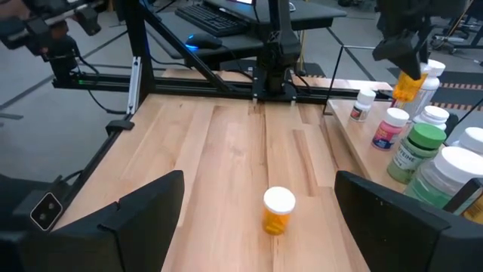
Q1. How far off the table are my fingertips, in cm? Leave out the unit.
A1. 27.2

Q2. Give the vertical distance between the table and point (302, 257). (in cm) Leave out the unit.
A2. 0.0

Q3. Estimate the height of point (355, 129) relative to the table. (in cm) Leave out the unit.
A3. 4.3

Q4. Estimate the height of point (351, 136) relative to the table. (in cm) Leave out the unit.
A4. 4.4

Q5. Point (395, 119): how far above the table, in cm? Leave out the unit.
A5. 11.4

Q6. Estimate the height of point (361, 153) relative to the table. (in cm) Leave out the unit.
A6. 4.3

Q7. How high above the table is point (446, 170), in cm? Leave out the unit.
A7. 15.0

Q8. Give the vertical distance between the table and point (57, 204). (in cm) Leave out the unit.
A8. 2.5

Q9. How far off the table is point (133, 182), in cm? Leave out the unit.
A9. 0.0

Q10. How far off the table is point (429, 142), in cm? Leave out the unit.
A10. 13.3

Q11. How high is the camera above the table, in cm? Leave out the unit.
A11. 35.4

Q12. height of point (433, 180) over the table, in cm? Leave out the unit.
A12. 13.0

